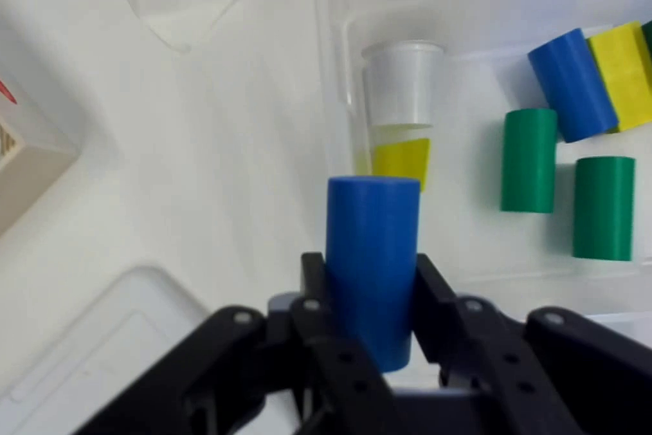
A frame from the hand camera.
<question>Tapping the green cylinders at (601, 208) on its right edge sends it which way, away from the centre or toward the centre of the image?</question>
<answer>toward the centre</answer>
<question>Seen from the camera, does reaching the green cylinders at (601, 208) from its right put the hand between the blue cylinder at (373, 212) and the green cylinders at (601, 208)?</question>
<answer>no</answer>
